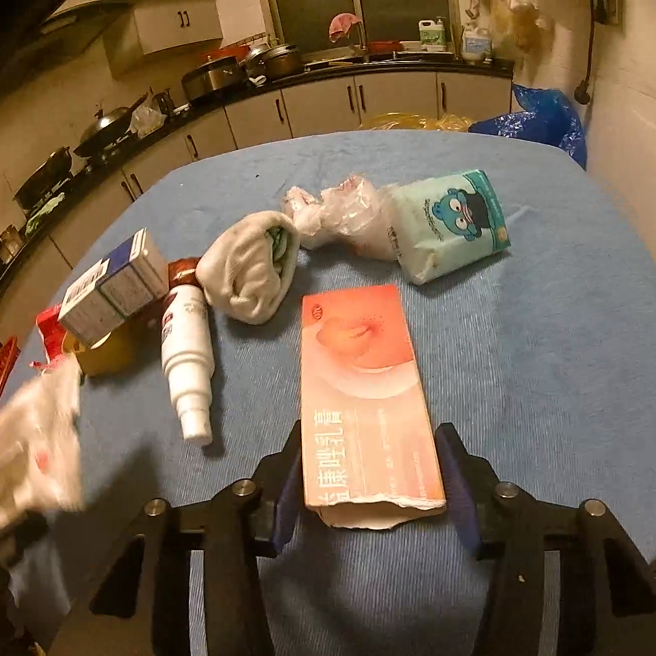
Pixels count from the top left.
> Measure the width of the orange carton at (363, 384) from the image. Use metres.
About 0.046m, judging by the image.
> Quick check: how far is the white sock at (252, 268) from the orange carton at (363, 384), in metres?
They're about 0.082m apart.
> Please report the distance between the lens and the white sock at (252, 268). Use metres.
0.143m from the camera.
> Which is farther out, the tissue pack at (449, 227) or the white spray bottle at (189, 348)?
It's the tissue pack.
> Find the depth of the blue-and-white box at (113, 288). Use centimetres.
Roughly 12.7cm.
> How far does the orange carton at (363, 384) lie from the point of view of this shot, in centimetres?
Estimated at 11.7cm.
